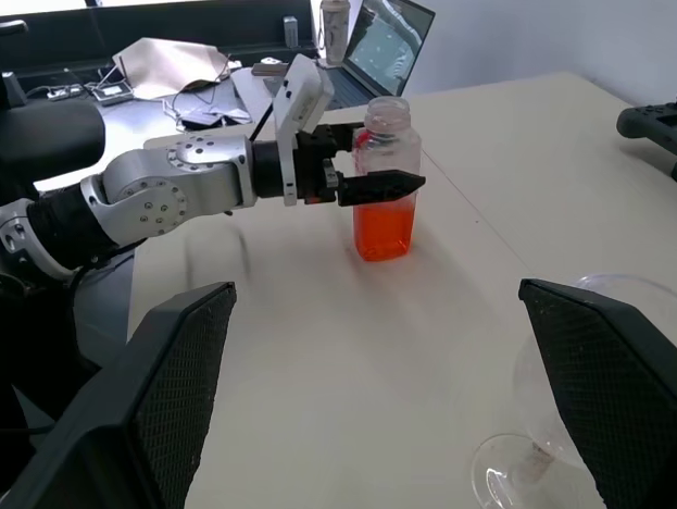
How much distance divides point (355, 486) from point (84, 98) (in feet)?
6.920

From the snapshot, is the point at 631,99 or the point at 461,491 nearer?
the point at 461,491

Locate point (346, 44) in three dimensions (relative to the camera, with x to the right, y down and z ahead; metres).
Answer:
(0.020, -0.553, 1.122)

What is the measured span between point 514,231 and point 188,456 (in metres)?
0.459

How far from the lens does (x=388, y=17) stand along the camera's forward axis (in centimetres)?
102.7

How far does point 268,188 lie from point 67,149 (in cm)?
92.6

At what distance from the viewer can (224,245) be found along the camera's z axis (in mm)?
458

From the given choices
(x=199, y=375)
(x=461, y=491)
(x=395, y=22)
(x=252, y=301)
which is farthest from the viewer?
(x=395, y=22)

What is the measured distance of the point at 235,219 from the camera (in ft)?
1.615

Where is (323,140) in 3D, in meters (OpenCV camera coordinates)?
(-0.013, -0.096, 0.363)

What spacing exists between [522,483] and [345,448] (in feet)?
0.392

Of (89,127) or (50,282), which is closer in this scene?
(50,282)

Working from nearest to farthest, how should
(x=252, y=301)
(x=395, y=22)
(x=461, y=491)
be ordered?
(x=461, y=491) < (x=252, y=301) < (x=395, y=22)

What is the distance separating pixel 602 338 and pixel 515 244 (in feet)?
1.342

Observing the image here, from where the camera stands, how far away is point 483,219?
1.605ft

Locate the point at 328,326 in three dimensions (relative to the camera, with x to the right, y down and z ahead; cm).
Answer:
(-0.9, 6.4, 37.9)

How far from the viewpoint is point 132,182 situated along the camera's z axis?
12.76 inches

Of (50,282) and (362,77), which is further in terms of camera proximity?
(362,77)

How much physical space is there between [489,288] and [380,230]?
0.118 m

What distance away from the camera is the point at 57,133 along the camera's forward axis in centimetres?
104.8

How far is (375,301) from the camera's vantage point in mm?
400

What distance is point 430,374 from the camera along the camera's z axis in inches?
13.55

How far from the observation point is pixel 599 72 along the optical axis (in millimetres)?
744
